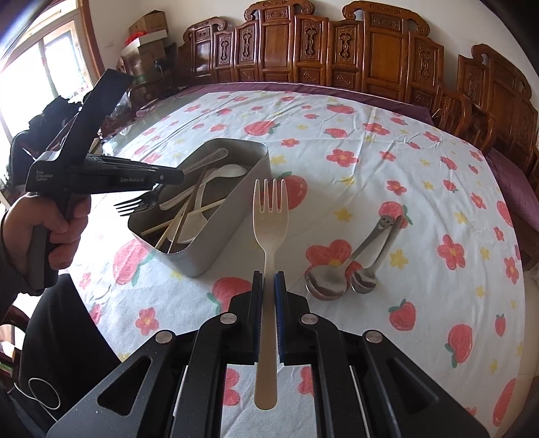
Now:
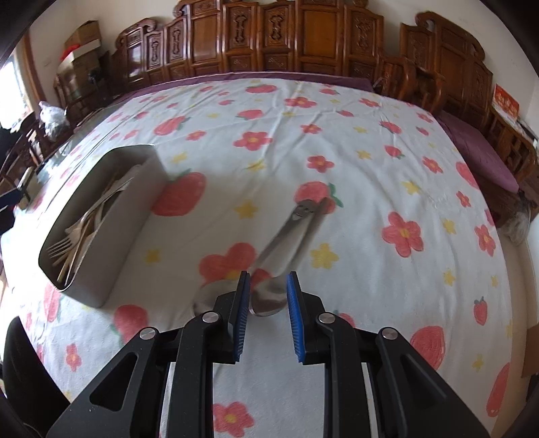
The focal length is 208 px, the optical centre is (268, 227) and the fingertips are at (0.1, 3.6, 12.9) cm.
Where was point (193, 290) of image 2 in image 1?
[300, 271]
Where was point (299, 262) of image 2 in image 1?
[382, 260]
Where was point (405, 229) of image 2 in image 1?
[453, 249]
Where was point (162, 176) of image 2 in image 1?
[269, 173]
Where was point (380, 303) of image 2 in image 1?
[432, 300]
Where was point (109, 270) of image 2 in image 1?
[217, 245]
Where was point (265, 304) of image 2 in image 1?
[366, 284]
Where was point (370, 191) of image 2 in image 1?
[431, 216]
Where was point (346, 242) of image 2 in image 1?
[413, 251]
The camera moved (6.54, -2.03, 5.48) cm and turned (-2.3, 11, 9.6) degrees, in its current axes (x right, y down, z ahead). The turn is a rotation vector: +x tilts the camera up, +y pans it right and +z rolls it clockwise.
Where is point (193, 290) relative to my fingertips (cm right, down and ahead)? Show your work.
In image 1: (300, 271)
Lens distortion: too large to triangulate
Estimated depth ≈ 17.2 cm
Right of the camera ≈ -6.7 cm
Down from the camera ≈ 5.7 cm
From the fingertips = (right, down, depth) − fingertips = (-6.7, 5.7, 17.2) − (0.1, 3.6, 12.9) = (-6.8, 2.1, 4.3) cm
Is that point where the fingertips would close? no
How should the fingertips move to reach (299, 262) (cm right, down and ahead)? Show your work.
In image 1: (382, 260)
Lens distortion: too large to triangulate
Estimated depth ≈ 18.3 cm
Right of the camera = (x − centre x) × depth / focal length = (299 − 268) × 18.3 / 208 = 2.7 cm
Down from the camera = (y − centre y) × depth / focal length = (262 − 227) × 18.3 / 208 = 3.1 cm
From the fingertips = (right, down, depth) − fingertips = (2.7, 3.1, 18.3) − (0.1, 3.6, 12.9) = (2.6, -0.5, 5.4) cm
Is that point where the fingertips would close? no
